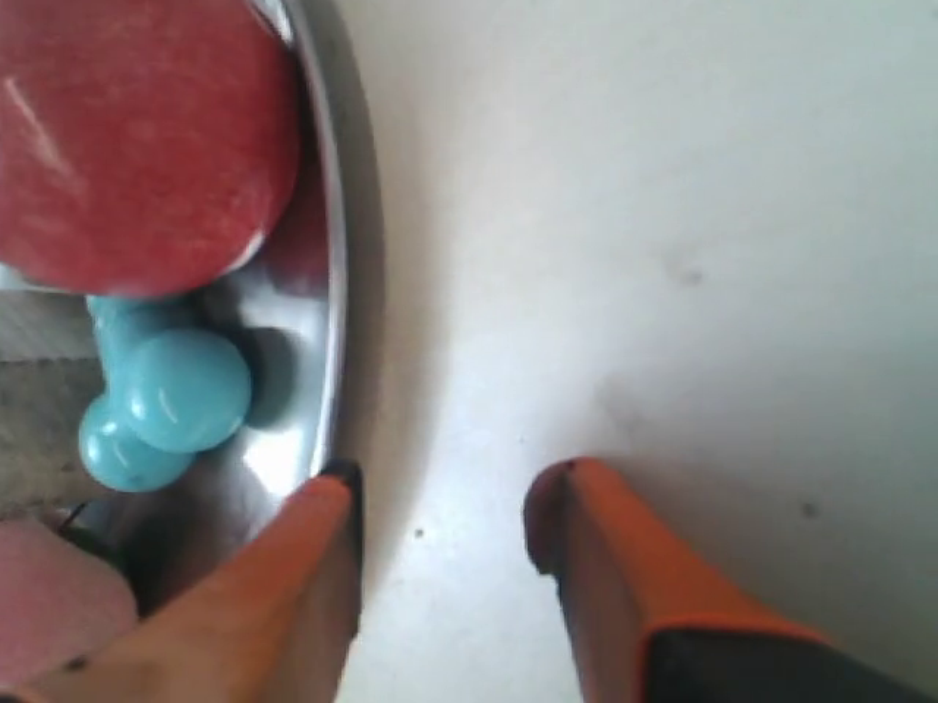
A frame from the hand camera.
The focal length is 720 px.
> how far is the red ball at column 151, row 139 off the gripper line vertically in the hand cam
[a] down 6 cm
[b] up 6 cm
b
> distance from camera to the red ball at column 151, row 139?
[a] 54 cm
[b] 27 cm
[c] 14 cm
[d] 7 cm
c
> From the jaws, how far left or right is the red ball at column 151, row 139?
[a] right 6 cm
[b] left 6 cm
b
